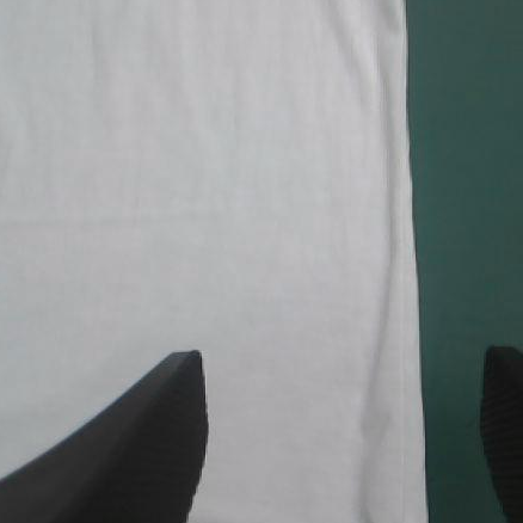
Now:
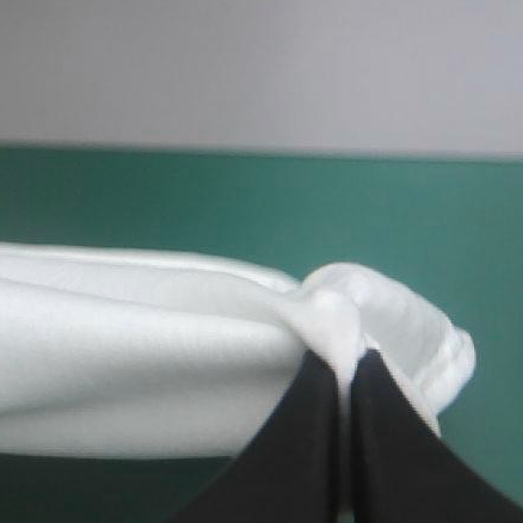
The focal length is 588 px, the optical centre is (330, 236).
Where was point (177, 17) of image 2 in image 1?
out of view
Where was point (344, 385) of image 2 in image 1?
moved
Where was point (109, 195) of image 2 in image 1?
out of view
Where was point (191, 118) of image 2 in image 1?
out of view
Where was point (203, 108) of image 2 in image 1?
out of view
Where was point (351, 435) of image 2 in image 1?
on the gripper
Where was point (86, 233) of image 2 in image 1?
out of view
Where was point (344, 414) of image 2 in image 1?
on the gripper
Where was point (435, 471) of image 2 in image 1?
on the gripper
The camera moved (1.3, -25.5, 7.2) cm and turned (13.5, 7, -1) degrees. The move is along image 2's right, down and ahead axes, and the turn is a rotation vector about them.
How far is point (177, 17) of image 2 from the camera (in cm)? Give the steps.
In image 1: out of view, so can't triangulate
Depth ≈ 46.6 cm
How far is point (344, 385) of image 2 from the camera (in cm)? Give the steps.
In image 1: it moved, so can't triangulate
Depth ≈ 10.5 cm
